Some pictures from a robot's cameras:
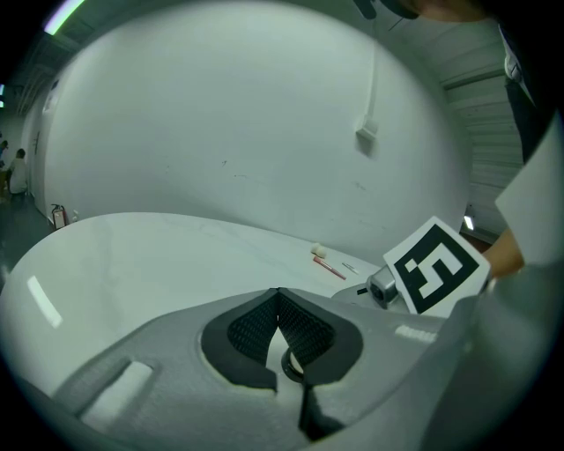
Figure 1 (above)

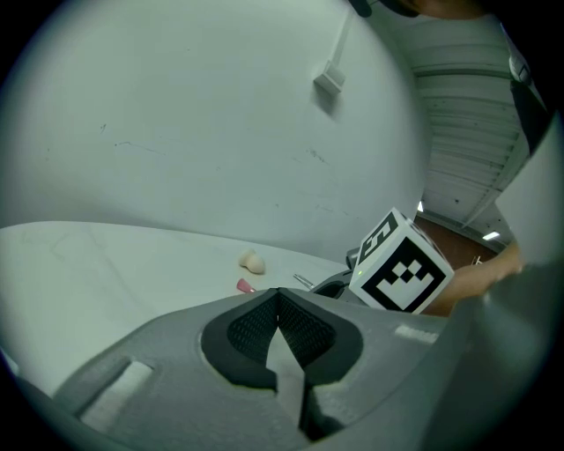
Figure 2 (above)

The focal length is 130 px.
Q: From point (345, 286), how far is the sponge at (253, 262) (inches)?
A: 6.9 inches
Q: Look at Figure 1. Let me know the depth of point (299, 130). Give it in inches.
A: 18.0 inches
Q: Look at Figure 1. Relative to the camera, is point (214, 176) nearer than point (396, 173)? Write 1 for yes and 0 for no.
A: 1
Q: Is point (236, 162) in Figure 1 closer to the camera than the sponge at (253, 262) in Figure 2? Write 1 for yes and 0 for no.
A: 0
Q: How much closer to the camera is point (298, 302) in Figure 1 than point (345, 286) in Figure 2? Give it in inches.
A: 2.7 inches
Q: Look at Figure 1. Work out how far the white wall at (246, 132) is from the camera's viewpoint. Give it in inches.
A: 17.2 inches
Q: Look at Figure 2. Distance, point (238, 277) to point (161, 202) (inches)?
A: 9.9 inches
